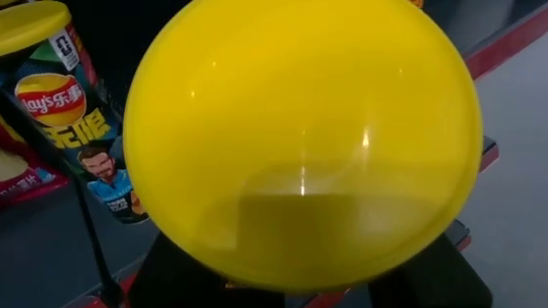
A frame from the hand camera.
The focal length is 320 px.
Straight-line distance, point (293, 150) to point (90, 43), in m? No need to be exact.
0.49 m.
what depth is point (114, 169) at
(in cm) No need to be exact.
28 cm.
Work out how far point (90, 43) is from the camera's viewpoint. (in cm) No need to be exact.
45 cm.
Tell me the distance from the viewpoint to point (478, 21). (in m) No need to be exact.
0.52 m.
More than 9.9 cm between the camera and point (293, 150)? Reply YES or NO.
NO.
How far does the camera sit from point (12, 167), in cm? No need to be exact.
36 cm.
